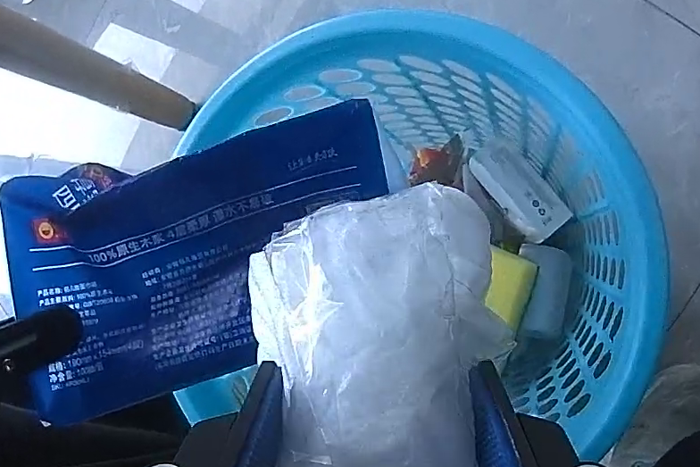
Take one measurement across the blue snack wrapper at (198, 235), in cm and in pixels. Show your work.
Actual size ≈ 7.5 cm
Opposite edges: (181, 157), (230, 371)
Size in pixels = √((230 - 181)² + (371 - 157)²) = 220 px
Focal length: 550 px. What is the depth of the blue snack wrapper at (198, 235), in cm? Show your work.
Depth = focal length · actual size / size in pixels = 550 · 7.5 / 220 = 18.8 cm
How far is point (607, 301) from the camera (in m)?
0.27
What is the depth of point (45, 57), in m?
0.34
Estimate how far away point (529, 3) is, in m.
0.46
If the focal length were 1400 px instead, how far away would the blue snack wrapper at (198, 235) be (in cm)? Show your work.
Depth = focal length · actual size / size in pixels = 1400 · 7.5 / 220 = 47.7 cm
